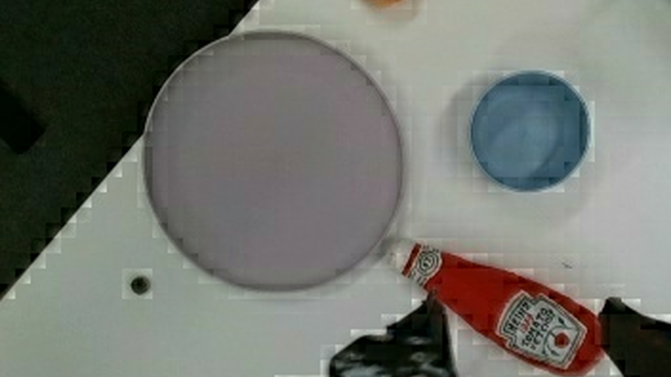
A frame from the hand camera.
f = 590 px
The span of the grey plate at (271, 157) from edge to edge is 9 inches.
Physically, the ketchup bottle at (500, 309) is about 8 inches in length.
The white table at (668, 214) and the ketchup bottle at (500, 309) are 8 inches apart.
